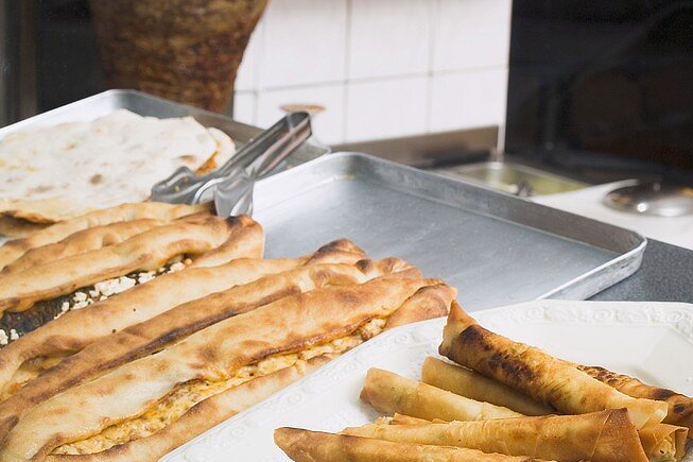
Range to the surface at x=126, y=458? 138.5 centimeters
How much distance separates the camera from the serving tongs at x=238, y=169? 188.7 centimeters
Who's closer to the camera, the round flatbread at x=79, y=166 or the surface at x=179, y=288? the surface at x=179, y=288
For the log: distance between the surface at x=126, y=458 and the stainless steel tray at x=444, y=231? 52.2 centimeters
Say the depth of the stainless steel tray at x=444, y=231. 182.0 centimeters
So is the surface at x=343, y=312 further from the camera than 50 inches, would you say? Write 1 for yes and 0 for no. 1
